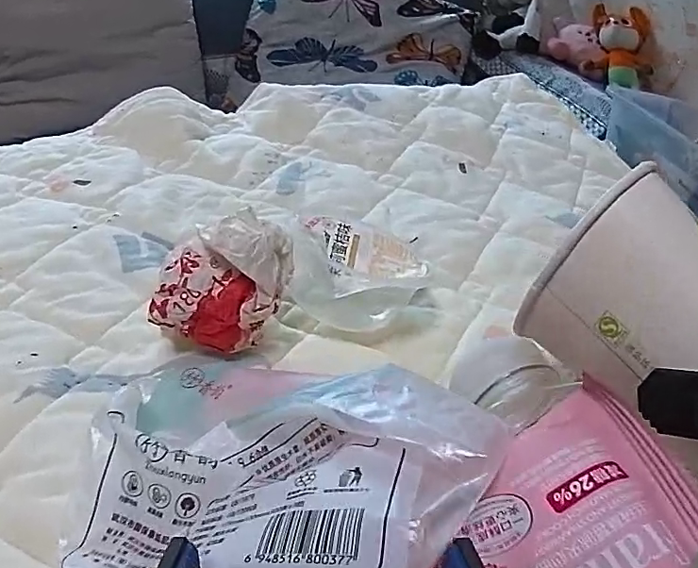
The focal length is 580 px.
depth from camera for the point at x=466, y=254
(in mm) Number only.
327
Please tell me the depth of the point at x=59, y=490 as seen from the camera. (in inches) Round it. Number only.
7
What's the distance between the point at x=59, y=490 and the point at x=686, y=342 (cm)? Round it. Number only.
21
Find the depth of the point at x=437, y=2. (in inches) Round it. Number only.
58
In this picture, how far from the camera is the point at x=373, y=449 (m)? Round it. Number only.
0.12
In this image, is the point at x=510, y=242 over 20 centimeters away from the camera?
yes
